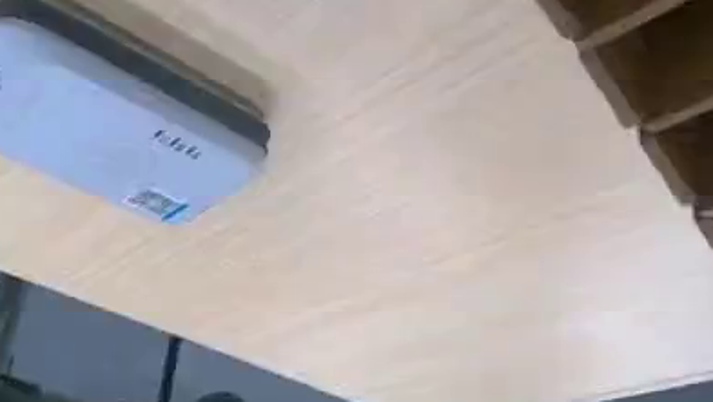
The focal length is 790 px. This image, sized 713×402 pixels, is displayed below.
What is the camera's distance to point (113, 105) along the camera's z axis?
326 mm

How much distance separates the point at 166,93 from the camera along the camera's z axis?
33.0 centimetres

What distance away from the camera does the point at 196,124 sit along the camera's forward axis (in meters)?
0.339

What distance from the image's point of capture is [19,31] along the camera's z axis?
0.302 meters

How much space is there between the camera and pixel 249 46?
1.090ft

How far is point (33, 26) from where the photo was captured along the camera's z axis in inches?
11.89
